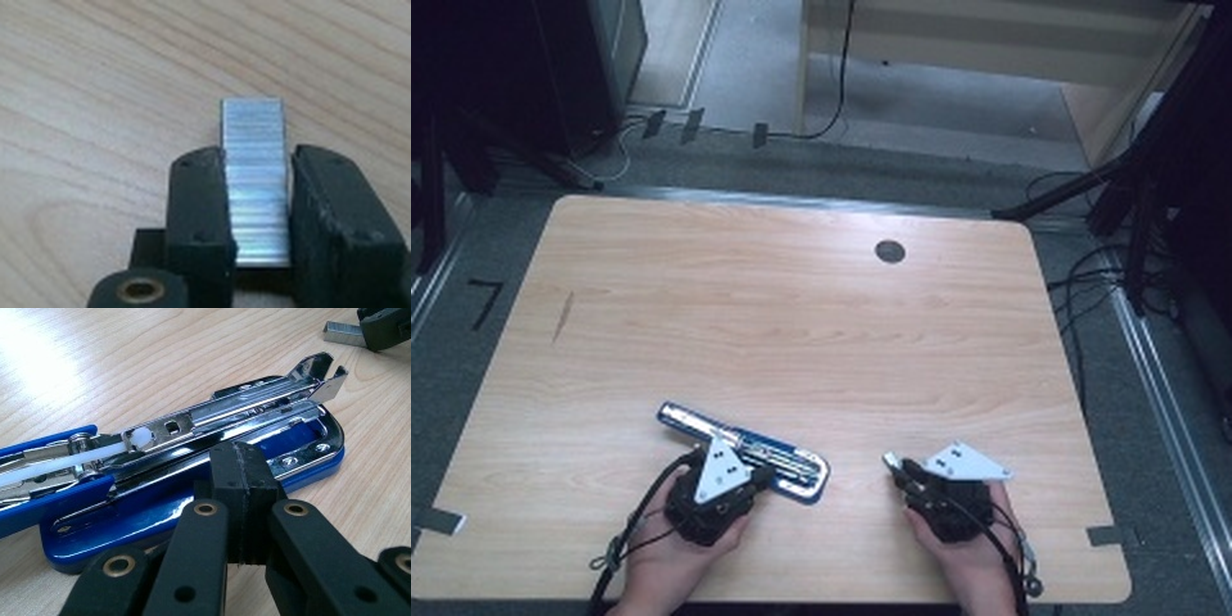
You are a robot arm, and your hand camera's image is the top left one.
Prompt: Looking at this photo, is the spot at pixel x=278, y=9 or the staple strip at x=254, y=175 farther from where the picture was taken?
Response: spot at pixel x=278, y=9

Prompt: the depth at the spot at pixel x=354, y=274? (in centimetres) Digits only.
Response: 7.1

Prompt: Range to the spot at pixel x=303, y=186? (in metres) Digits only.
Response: 0.087

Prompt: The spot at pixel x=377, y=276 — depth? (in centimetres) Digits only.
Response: 7.2

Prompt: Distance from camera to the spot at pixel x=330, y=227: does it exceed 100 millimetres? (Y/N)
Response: N.

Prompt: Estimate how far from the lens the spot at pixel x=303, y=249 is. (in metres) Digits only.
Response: 0.086

